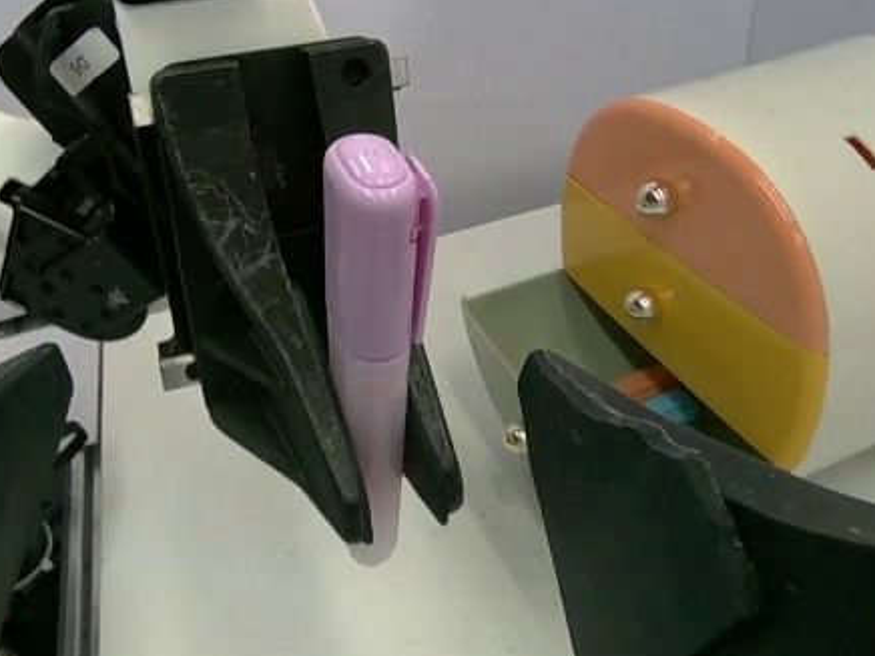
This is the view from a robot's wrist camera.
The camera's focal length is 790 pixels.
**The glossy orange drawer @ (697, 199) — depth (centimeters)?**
41.2 cm.

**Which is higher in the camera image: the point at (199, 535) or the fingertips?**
The fingertips.

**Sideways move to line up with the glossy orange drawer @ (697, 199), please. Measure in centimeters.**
20.1 cm to the right.

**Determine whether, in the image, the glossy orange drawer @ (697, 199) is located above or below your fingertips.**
Above.

